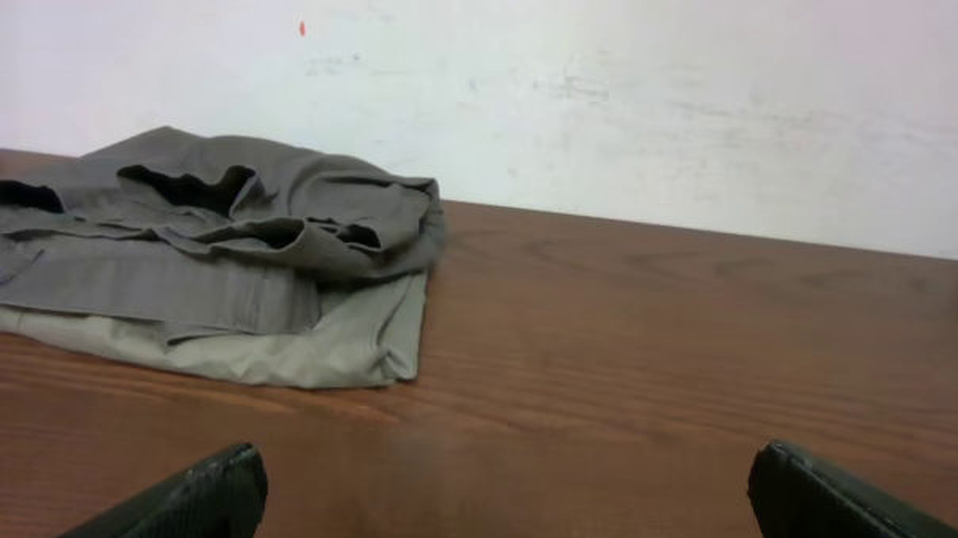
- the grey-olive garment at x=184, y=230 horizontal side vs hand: left
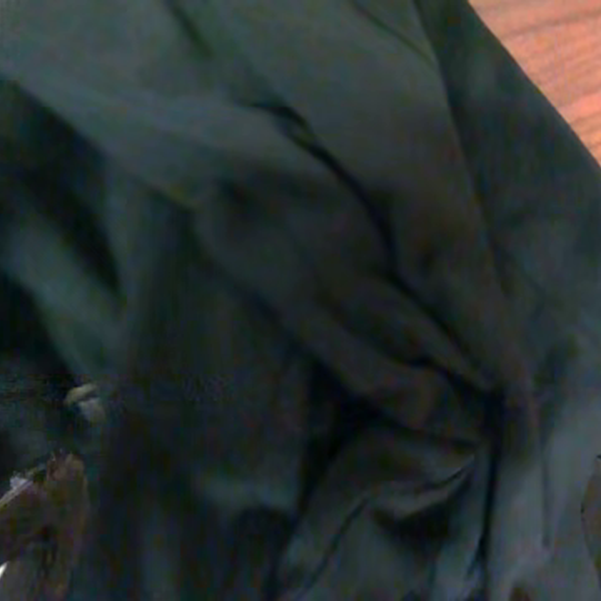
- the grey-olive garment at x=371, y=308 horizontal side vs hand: right
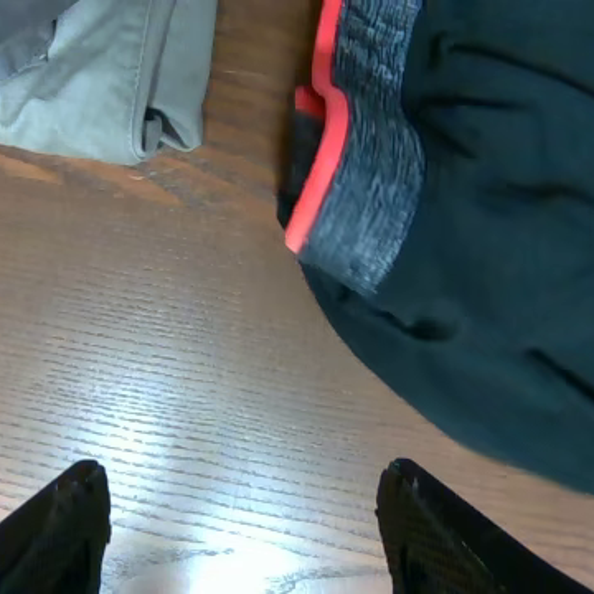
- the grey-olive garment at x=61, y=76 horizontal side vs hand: left
